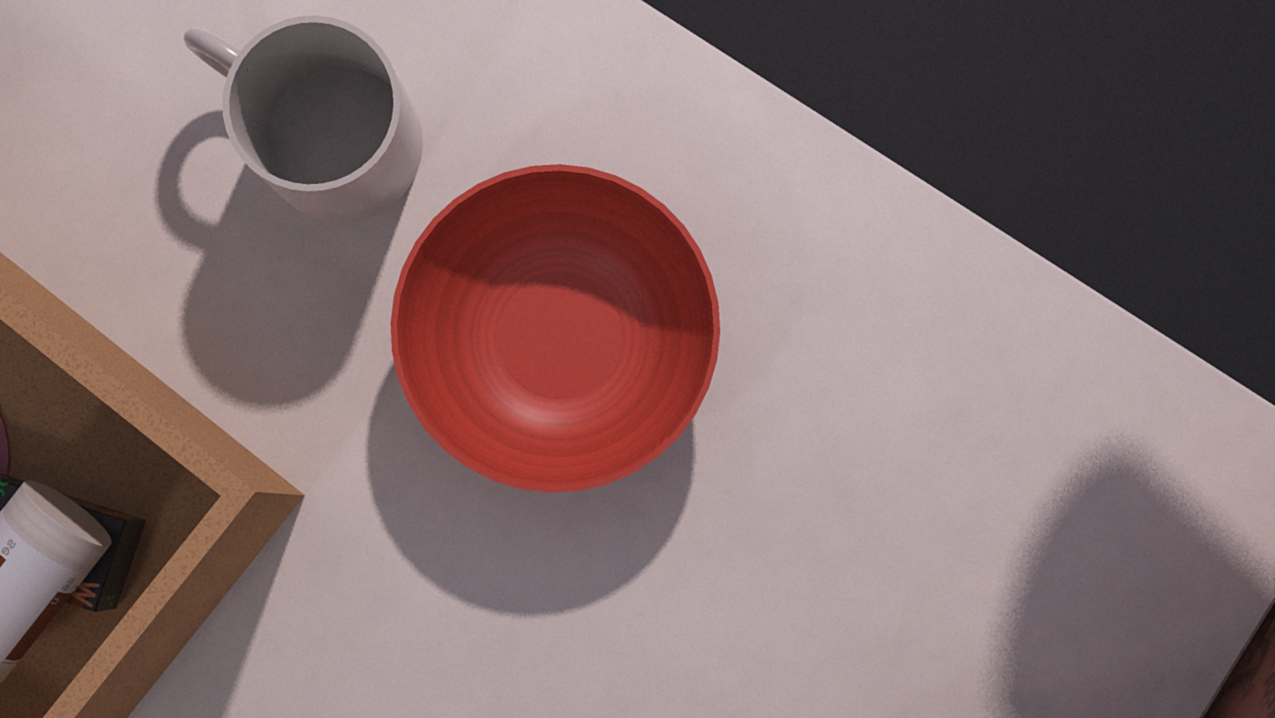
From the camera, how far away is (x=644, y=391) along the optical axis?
3.012 ft

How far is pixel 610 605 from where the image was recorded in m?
0.922

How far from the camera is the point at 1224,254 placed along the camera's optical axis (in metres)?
1.859

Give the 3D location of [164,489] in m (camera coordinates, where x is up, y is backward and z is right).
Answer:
(-0.062, -0.923, -0.225)

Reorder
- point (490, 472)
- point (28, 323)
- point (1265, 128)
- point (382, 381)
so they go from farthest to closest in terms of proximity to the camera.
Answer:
point (1265, 128) → point (382, 381) → point (490, 472) → point (28, 323)

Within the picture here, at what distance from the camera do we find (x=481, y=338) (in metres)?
0.927

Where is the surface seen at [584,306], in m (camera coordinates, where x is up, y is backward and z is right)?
(0.025, -0.929, -0.026)

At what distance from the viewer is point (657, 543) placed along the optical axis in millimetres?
924

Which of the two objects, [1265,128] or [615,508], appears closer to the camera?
[615,508]

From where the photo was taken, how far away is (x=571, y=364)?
927 millimetres

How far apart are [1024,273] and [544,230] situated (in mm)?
232

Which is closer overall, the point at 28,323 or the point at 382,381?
the point at 28,323

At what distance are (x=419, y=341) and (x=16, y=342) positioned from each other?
0.198 m

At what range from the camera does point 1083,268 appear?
1858 millimetres

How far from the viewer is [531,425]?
920 millimetres

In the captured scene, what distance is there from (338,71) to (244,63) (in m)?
0.087

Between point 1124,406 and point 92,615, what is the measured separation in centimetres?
50.2
